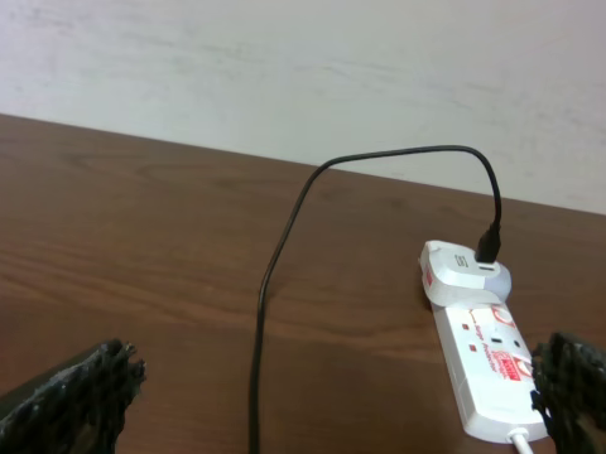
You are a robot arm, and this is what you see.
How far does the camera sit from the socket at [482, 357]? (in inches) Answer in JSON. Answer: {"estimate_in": 11.4}
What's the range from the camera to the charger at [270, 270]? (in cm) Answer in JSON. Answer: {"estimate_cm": 37.6}
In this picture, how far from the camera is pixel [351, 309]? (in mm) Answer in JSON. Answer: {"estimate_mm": 353}
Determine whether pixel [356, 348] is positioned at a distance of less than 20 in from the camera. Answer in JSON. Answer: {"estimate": true}
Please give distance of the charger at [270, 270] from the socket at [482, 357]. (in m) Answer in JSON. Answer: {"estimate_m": 0.189}
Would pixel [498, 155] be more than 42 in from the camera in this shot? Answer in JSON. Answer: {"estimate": false}
